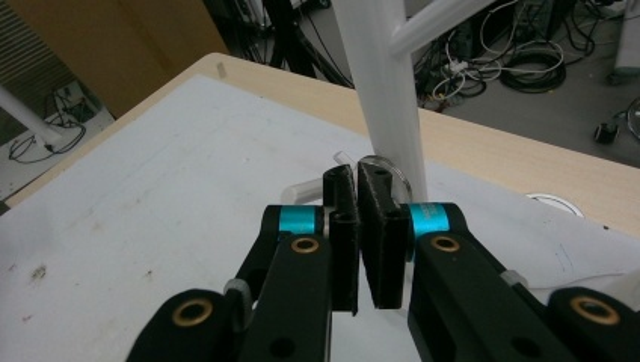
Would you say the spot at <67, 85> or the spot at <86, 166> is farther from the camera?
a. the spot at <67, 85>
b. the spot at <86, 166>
a
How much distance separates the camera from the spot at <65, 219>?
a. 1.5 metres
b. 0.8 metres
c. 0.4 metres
c
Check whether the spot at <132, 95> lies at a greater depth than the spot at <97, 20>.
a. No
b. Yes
b
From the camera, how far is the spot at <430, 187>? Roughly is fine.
0.3 metres
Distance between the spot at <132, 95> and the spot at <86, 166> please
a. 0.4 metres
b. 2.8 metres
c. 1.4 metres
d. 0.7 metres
c
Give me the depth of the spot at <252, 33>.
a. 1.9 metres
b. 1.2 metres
a
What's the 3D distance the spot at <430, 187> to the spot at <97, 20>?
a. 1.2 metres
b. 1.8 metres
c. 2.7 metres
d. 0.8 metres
b
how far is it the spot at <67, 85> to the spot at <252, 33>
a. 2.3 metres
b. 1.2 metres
b
